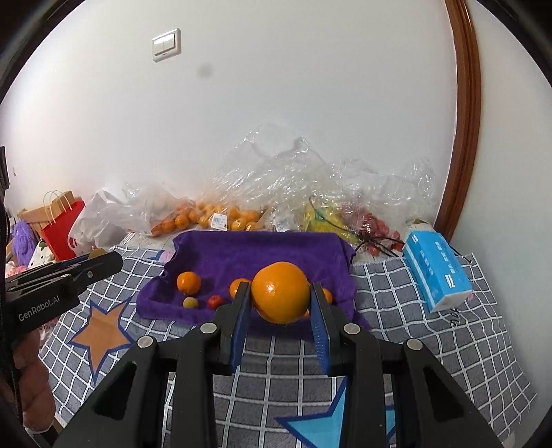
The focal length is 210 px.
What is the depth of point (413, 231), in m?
0.357
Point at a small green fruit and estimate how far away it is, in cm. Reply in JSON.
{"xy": [190, 303], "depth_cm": 31.4}
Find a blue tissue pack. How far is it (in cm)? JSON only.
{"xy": [436, 272], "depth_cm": 28.1}
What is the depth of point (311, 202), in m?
0.464
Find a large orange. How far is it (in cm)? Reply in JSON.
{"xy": [280, 291], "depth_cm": 10.4}
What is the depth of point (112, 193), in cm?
59.3
